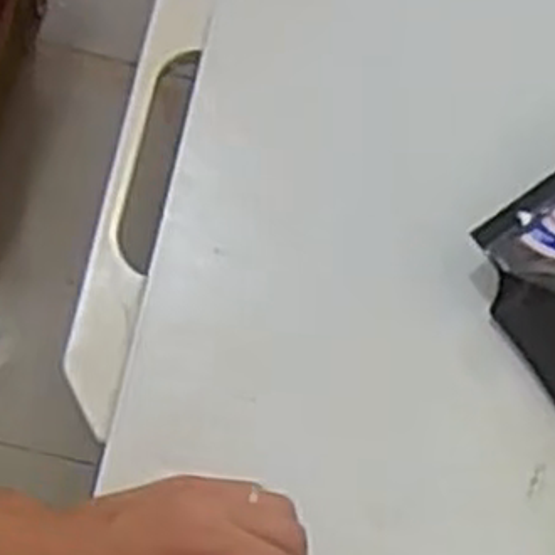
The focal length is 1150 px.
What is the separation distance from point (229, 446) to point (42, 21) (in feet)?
4.190

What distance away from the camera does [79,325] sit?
2.017 ft

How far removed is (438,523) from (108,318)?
205 mm

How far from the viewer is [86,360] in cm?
61.0

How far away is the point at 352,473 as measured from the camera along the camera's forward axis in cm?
59.6

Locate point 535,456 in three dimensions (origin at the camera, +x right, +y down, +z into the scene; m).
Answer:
(0.135, 0.094, 0.611)

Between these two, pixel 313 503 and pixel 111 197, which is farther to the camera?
pixel 111 197

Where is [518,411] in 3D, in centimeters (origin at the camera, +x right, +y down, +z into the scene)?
(12.7, 7.1, 61.7)

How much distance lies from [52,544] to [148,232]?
18.7 centimetres

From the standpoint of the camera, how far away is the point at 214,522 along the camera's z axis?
517mm

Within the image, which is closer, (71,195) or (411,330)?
(411,330)

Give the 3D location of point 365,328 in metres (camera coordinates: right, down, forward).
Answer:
(0.047, 0.028, 0.620)

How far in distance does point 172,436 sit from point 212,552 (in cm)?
10.2

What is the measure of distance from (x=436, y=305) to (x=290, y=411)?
9.9 cm

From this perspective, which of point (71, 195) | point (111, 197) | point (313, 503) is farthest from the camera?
point (71, 195)

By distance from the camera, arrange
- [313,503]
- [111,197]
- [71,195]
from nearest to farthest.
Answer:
[313,503], [111,197], [71,195]

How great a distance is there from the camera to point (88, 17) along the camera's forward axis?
1755mm

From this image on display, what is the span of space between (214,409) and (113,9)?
1.259 m

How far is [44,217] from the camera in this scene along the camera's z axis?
62.94 inches

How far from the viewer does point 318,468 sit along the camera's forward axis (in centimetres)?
59.6

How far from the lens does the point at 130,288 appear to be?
24.69 inches

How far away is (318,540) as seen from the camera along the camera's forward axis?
0.588 metres

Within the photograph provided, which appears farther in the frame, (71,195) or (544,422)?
(71,195)
